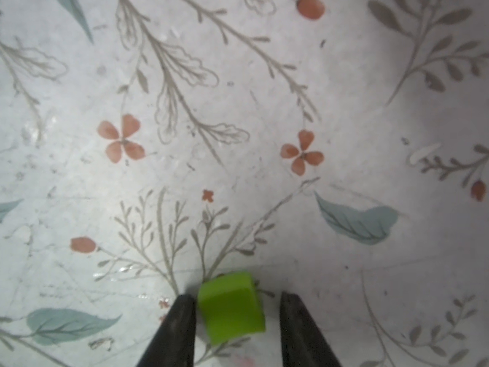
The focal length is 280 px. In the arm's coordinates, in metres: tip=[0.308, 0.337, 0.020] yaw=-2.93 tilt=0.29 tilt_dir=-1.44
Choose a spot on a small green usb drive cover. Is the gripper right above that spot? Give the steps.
Small green usb drive cover: pixel (230, 312)
Where the gripper would land: (239, 312)
Gap right in the picture: about -0.003 m
Gap up in the picture: about 0.005 m
Picture right, in the arm's axes = (cos(yaw), sin(yaw)) = (cos(-2.93), sin(-2.93)) = (-0.978, -0.210)
Picture up, in the arm's axes = (-sin(yaw), cos(yaw)) = (0.210, -0.978)
Move = gap right * picture right + gap up * picture up = -0.003 * (-0.978, -0.210) + 0.005 * (0.210, -0.978) = (0.004, -0.004) m
New position = tip + move = (0.308, 0.337) + (0.004, -0.004) = (0.312, 0.333) m
Distance to move = sqrt(0.004^2 + (-0.004)^2) = 0.006 m
Lined up (within 0.02 m)? 0.006 < 0.02, so yes
